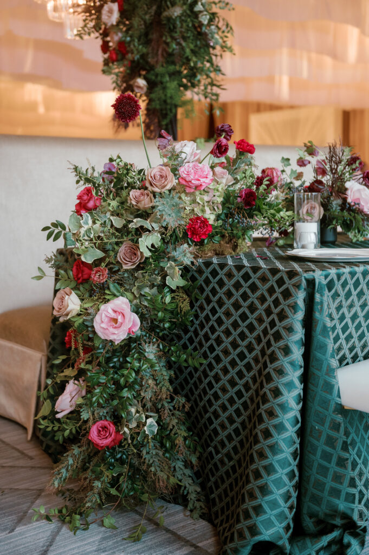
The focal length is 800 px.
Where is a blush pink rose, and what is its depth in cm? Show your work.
Position in the image: (116, 320)
Opposite edges: (98, 335), (130, 308)
Size in pixels = √((130 - 98)² + (335 - 308)²) = 42 px
Actual size ≈ 11.2 cm
Distance from the camera = focal length · actual size / size in pixels = 800 · 11.2 / 42 = 213.3 cm
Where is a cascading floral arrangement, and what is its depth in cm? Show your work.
Position in the image: (140, 316)
Opposite edges: (87, 526), (180, 143)
Size in pixels = √((180 - 87)² + (526 - 143)²) = 394 px
Actual size ≈ 110.6 cm
Distance from the camera = focal length · actual size / size in pixels = 800 · 110.6 / 394 = 224.6 cm
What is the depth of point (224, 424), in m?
2.194
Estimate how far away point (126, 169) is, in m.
2.272
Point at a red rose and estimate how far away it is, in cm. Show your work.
Position in the image: (104, 434)
Opposite edges: (90, 430), (121, 439)
Size in pixels = √((121 - 90)² + (439 - 430)²) = 32 px
Actual size ≈ 8.9 cm
Distance from the camera = focal length · actual size / size in pixels = 800 · 8.9 / 32 = 222.5 cm
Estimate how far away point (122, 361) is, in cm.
224.0
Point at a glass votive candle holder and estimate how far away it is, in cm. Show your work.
Position in the image: (306, 220)
Opposite edges: (306, 248), (307, 192)
Size in pixels = √((307 - 306)² + (248 - 192)²) = 56 px
Actual size ≈ 17.3 cm
Distance from the camera = focal length · actual size / size in pixels = 800 · 17.3 / 56 = 247.1 cm
